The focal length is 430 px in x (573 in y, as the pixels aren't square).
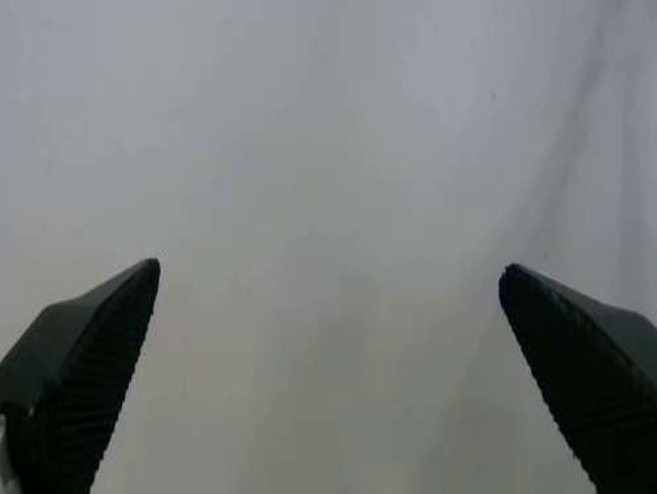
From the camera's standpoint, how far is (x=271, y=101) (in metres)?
0.464

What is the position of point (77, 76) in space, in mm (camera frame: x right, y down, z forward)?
(-275, -141, 457)

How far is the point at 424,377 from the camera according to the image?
1.632 ft

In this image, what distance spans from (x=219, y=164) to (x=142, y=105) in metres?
0.097

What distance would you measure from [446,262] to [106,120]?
1.288 ft

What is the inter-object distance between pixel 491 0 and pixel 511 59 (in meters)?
0.049

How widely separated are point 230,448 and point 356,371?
0.546 feet

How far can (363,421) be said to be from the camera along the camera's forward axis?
0.501m

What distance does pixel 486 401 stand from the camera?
50.2 centimetres

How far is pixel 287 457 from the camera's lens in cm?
50.3

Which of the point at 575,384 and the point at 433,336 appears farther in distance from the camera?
the point at 433,336

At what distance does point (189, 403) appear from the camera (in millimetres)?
494

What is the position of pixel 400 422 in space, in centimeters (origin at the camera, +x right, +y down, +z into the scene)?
(8.3, 15.3, 50.2)

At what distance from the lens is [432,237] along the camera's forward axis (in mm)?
482

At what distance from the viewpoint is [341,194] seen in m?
0.475

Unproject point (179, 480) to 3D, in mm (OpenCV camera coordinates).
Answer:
(-181, 213, 503)

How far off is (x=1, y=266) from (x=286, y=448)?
37.3 cm

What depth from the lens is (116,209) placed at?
1.546ft

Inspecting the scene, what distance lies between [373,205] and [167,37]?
25.9 cm
